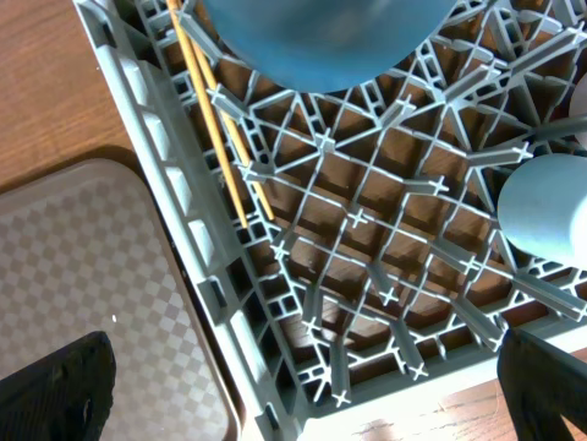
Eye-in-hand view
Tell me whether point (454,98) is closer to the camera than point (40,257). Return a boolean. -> True
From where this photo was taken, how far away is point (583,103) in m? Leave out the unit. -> 0.279
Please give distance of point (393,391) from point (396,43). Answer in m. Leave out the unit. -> 0.261
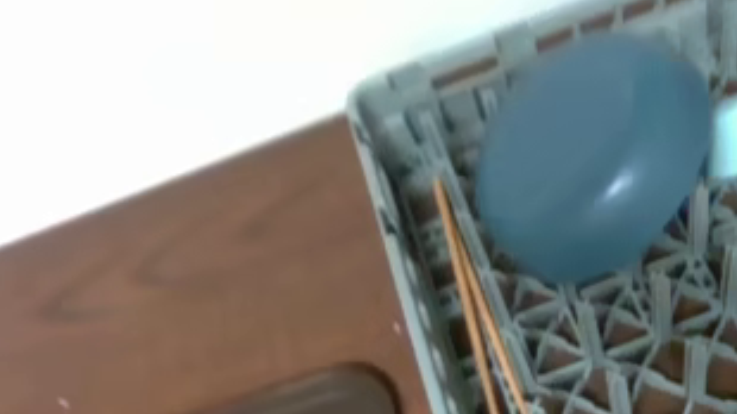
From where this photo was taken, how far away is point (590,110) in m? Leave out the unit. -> 0.509
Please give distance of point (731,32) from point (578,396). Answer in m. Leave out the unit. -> 0.338
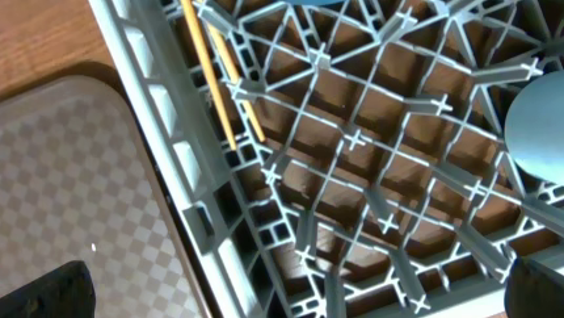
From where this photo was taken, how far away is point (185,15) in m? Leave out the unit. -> 0.308
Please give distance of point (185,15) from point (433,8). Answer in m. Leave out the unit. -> 0.182
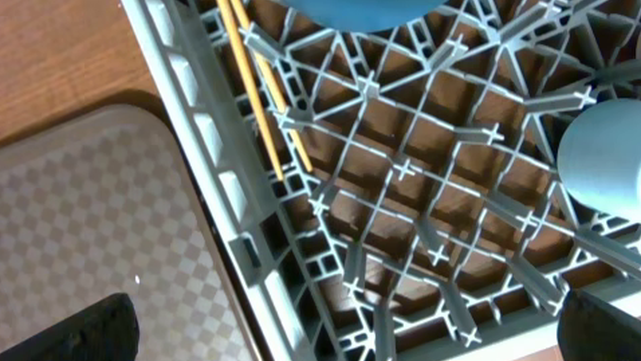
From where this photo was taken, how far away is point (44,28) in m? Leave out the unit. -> 0.358
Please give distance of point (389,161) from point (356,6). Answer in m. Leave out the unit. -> 0.126
